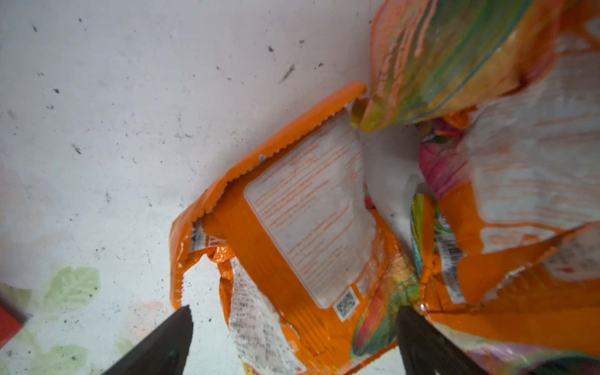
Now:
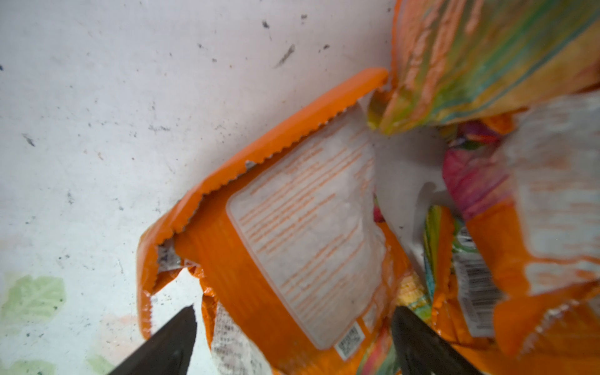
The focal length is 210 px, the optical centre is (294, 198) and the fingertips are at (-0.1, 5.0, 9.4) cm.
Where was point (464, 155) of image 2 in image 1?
[436, 148]
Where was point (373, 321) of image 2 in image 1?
[365, 289]
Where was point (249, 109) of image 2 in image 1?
[258, 117]
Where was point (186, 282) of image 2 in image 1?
[204, 269]
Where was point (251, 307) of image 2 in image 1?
[265, 269]
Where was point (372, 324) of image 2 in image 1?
[365, 291]
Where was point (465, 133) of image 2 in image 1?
[434, 130]
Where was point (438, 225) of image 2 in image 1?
[422, 210]
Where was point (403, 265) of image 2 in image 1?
[394, 247]
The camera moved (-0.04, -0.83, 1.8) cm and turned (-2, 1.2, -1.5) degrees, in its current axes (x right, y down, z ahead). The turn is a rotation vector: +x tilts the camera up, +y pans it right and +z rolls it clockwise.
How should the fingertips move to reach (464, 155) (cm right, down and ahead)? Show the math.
Match in image 1: (436, 148)
Lens distortion: small
Without the rotation = (436, 148) rotated by (2, -1.2, 1.5) degrees = (432, 145)
Shift in x = 432 - 464 = -32 px
Pixels from centre = 432 - 294 = 138 px
Depth = (focal length * move right - pixels from centre * move ahead) / shift = (210 * (-0.04) - 138 * 1.8) / (-32) = (-8.4 - 248.4) / (-32) = -256.8 / (-32) = 8.0 cm
Right of the camera = (x - centre x) * depth / focal length = (464 - 294) * 8.0 / 210 = 6.5 cm
Down from the camera = (y - centre y) * depth / focal length = (155 - 198) * 8.0 / 210 = -1.6 cm
Offset = (right, down, depth) - fingertips = (6.5, -1.6, 8.0) - (-0.1, 5.0, 9.4) = (6.6, -6.6, -1.4) cm
Is that point where the fingertips would close? no
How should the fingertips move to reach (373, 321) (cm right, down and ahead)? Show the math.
Match in image 1: (365, 289)
Lens distortion: small
Without the rotation = (365, 289) rotated by (2, -1.2, 1.5) degrees = (357, 282)
Shift in y = 282 - 321 = -39 px
Pixels from centre = 282 - 198 = 84 px
Depth = (focal length * move down - pixels from centre * move ahead) / shift = (210 * (-0.83) - 84 * 1.8) / (-39) = (-174.3 - 151.2) / (-39) = -325.5 / (-39) = 8.3 cm
Right of the camera ≈ 3.2 cm
Down from the camera ≈ 4.6 cm
Offset = (right, down, depth) - fingertips = (3.2, 4.6, 8.3) - (-0.1, 5.0, 9.4) = (3.3, -0.4, -1.1) cm
Is that point where the fingertips would close? maybe
